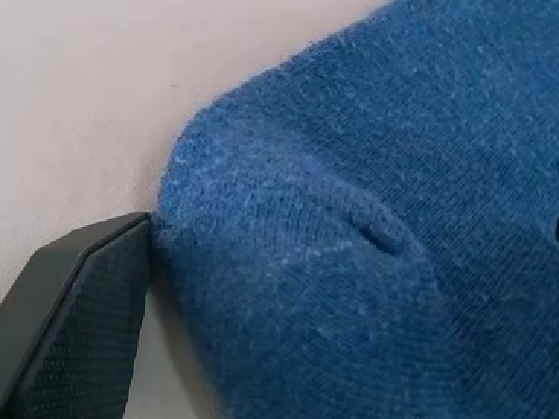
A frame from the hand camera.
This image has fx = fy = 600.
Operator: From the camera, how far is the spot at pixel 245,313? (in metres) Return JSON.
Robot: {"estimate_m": 0.084}
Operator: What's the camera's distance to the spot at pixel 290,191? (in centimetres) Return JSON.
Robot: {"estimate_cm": 9.3}
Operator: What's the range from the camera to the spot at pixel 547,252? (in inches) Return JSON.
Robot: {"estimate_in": 4.2}
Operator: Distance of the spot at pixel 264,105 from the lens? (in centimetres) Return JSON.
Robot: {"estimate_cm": 11.0}
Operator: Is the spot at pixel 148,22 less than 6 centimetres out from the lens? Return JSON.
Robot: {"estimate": false}
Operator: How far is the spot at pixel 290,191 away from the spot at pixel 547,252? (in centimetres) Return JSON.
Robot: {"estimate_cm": 5.0}
